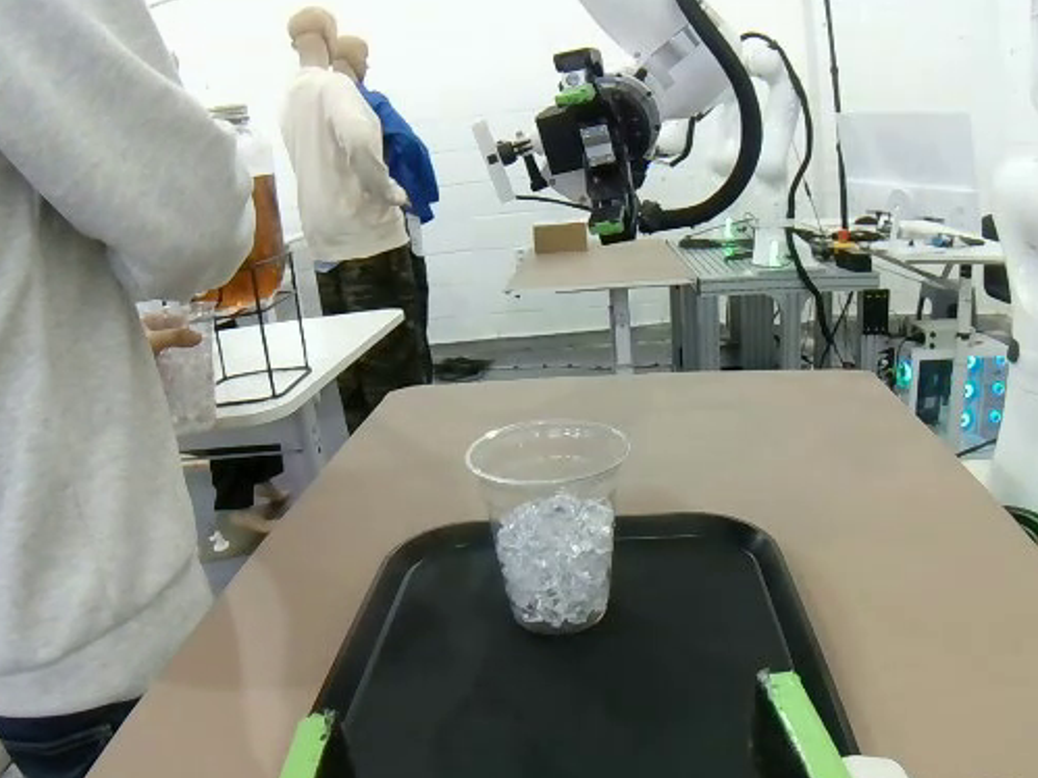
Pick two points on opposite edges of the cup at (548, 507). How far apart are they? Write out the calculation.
Real size ≈ 12.7 cm
Edge pixels: (548, 421), (548, 633)
Size in pixels = 633 - 421 = 212 px
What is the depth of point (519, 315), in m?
4.082
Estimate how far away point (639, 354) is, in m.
3.610
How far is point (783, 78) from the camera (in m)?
2.050
